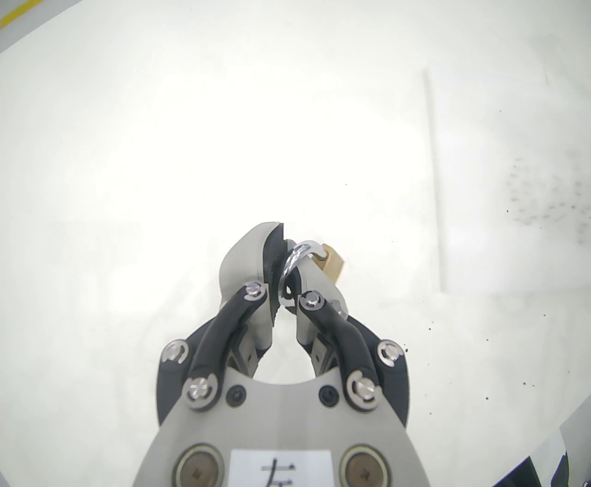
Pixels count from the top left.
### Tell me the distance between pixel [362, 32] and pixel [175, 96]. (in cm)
17.1 centimetres.

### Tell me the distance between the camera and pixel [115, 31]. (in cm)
17.5 centimetres.

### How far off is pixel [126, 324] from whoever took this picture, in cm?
16.3 centimetres.

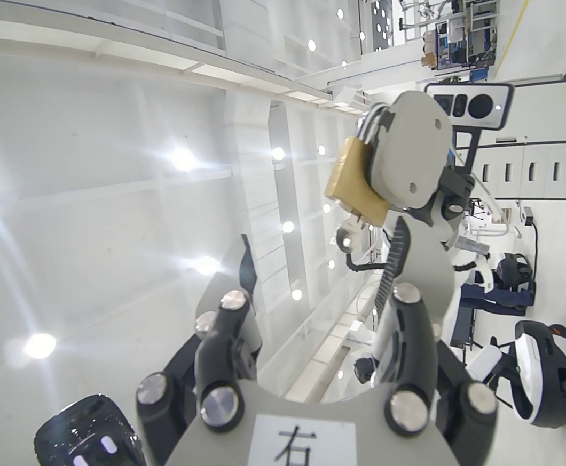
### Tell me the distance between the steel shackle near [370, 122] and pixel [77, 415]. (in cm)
72.0 centimetres.

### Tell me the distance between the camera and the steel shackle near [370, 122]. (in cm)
12.5 centimetres.

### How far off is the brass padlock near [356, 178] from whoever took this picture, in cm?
12.8 centimetres.

